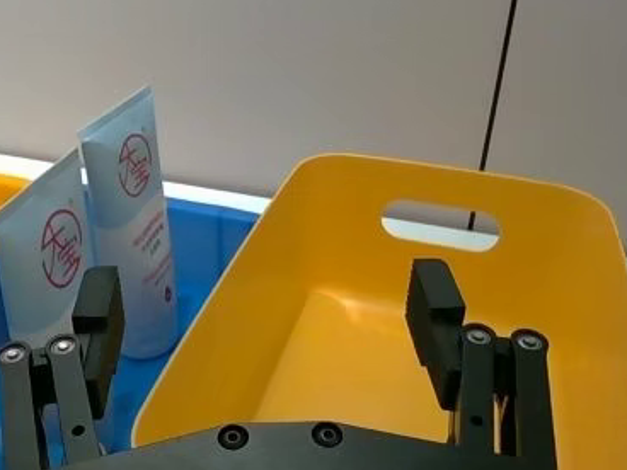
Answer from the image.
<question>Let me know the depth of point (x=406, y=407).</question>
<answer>17.3 inches.</answer>
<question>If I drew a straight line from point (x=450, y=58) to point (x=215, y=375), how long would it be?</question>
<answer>14.0 inches.</answer>
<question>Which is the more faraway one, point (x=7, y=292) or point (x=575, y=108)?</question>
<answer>Point (x=575, y=108).</answer>
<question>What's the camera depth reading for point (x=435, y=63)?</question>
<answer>22.5 inches.</answer>
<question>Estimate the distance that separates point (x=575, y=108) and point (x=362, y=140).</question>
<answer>7.0 inches.</answer>
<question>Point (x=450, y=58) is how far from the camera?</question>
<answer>22.3 inches.</answer>
